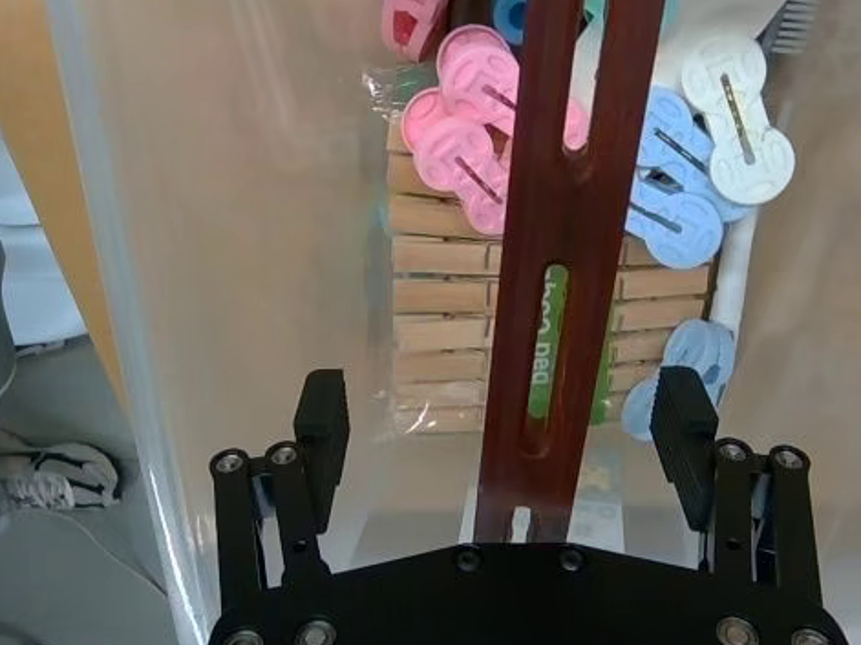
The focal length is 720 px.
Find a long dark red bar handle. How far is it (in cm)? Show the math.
Position in the image: (567, 198)
Edge pixels: (509, 201), (625, 214)
Apparent span = √((625 − 509)² + (214 − 201)²) = 117 px
Physical span ≈ 1.8 cm
Distance = focal length × physical span ÷ apparent span = 720 × 1.8 ÷ 117 = 11.1 cm
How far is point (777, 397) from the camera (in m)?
0.314
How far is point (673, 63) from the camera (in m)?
0.228
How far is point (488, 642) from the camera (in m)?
0.109
